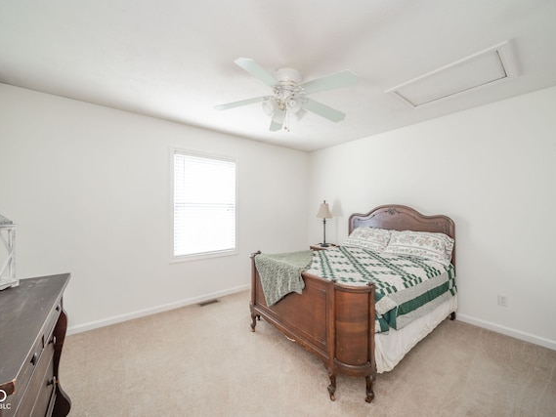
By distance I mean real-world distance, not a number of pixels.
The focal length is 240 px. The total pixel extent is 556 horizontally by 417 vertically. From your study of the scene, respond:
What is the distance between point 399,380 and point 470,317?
1.61m

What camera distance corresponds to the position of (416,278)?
2.18m

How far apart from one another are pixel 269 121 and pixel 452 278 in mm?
2974

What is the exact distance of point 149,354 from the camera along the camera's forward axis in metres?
2.25

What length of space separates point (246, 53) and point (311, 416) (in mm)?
2613

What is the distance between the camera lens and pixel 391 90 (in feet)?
7.84

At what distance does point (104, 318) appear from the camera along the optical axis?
2760mm

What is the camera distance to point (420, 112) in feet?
9.77

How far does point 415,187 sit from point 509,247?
1205 millimetres

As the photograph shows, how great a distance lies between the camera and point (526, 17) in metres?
1.51

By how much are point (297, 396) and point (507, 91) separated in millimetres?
3443

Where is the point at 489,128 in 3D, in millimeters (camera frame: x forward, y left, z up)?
(2743, -2409, 914)

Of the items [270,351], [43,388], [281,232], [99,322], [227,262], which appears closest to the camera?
[43,388]

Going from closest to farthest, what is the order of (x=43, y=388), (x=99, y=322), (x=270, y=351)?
1. (x=43, y=388)
2. (x=270, y=351)
3. (x=99, y=322)

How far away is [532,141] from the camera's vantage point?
248cm

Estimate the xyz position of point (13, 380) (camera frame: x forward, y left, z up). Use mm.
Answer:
(619, 680, -442)

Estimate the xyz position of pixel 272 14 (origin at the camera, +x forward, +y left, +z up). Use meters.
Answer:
(1.48, 0.04, 1.20)

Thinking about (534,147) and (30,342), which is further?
(534,147)

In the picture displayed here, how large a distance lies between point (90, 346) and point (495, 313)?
430 cm

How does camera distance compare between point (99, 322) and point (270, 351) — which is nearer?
point (270, 351)

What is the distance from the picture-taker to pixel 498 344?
95.1 inches

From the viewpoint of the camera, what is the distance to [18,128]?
237 cm

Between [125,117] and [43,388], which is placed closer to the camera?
[43,388]
